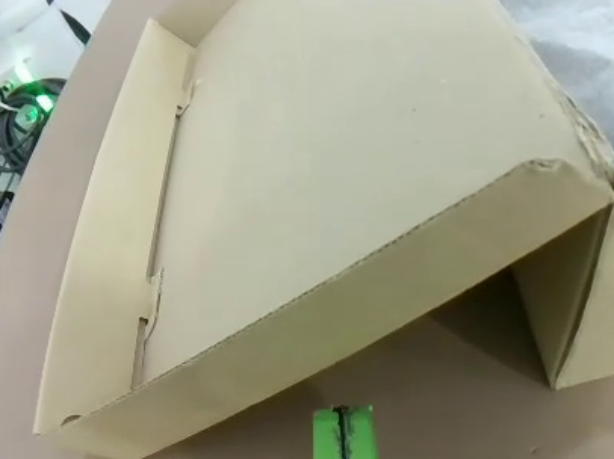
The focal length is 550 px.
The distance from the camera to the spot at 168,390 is 5.8 in.
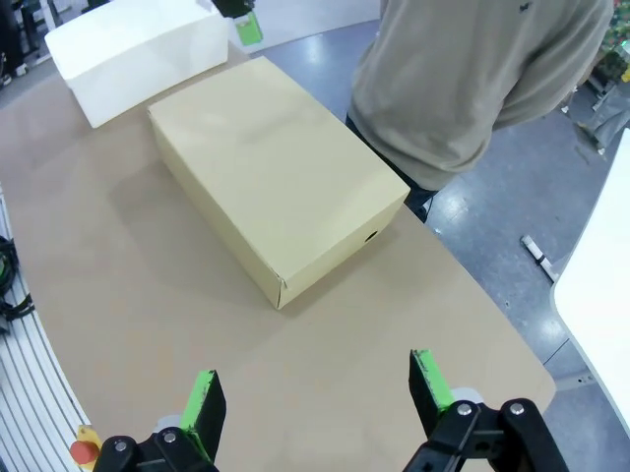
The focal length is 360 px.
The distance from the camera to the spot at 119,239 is 19.7 in.
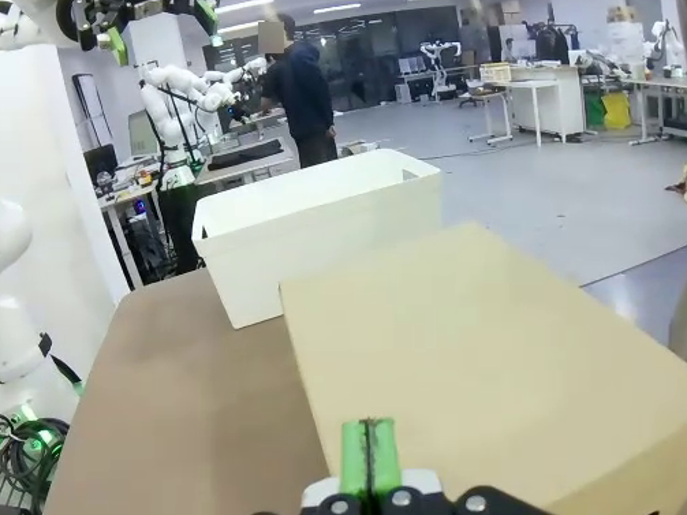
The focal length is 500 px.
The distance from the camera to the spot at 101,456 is 16.7 in.
